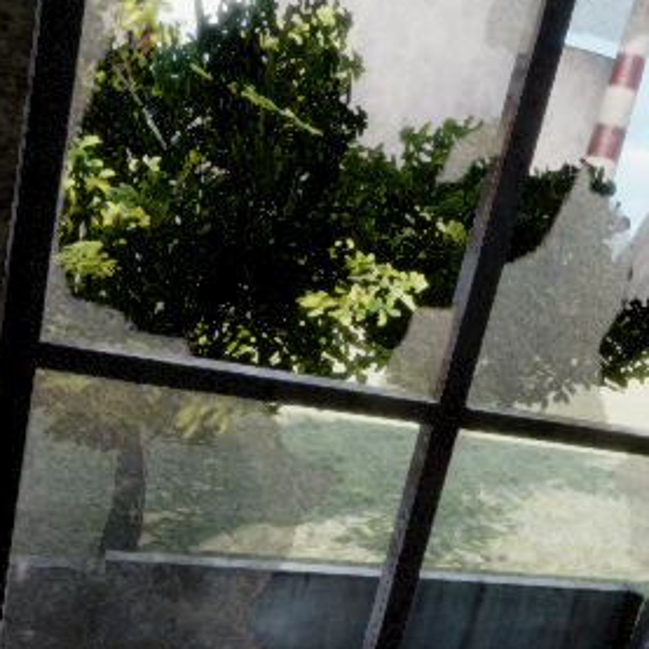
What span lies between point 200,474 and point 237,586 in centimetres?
1214

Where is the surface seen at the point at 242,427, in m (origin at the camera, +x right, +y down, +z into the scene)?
(-2.43, 3.26, 23.09)

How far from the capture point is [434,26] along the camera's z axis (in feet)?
225

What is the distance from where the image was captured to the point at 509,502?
21.4 m

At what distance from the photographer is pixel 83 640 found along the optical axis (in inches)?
252

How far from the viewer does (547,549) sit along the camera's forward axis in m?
18.4

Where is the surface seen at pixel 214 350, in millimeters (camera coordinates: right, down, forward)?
(-1246, 343, 8892)

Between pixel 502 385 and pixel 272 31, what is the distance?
33.3 ft

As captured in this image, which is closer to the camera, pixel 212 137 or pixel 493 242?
pixel 493 242

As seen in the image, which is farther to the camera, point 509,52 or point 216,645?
point 509,52

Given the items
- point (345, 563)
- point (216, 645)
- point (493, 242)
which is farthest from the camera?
point (345, 563)

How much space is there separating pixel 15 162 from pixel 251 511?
646 inches

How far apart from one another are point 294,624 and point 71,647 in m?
1.99

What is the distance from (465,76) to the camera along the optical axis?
69.1 meters

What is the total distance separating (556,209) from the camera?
1694cm

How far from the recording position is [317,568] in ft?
23.2

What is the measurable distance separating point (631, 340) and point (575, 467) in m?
10.9

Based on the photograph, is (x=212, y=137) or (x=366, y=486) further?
(x=366, y=486)

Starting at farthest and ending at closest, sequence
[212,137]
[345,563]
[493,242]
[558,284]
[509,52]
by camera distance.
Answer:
[509,52] → [558,284] → [345,563] → [212,137] → [493,242]

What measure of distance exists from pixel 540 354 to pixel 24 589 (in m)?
14.1

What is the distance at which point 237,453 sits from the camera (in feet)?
68.0

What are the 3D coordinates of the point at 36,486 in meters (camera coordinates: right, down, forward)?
(-6.04, 3.51, 16.20)

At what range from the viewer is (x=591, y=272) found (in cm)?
2039
